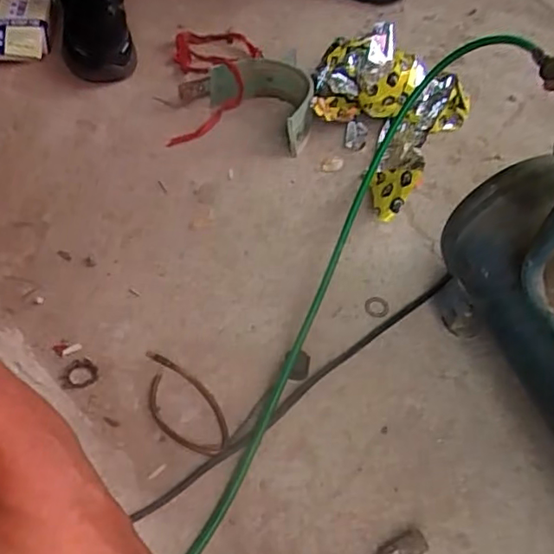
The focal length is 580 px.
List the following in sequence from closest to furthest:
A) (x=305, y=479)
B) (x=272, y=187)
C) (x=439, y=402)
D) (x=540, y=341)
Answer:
(x=540, y=341)
(x=305, y=479)
(x=439, y=402)
(x=272, y=187)

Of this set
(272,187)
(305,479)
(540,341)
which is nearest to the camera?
(540,341)

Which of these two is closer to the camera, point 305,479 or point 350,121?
point 305,479

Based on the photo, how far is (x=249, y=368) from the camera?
0.64 m

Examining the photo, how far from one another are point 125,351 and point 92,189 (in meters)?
0.27

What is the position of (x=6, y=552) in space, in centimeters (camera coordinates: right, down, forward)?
(-14.4, 14.6, 30.9)

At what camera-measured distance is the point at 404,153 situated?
2.562 feet

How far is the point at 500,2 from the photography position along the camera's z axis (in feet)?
3.60

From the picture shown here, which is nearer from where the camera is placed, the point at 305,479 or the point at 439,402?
the point at 305,479

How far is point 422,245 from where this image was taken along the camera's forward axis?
2.471 ft

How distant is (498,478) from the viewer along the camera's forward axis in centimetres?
57.7

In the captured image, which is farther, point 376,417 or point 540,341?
point 376,417

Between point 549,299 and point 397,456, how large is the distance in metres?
0.22

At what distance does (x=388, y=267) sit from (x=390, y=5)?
0.60 meters

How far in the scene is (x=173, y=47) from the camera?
97.8 cm

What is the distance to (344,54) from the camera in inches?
32.94

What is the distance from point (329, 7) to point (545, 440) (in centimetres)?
83.3

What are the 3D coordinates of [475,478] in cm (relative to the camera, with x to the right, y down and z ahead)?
(19.7, 19.9, 57.7)

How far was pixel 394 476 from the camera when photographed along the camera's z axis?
576 millimetres

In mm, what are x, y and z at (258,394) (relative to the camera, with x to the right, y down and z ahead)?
(-20, 125, 621)

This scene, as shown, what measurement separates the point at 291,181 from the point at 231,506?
439 mm

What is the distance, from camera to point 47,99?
0.92m

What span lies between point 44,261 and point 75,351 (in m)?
0.15
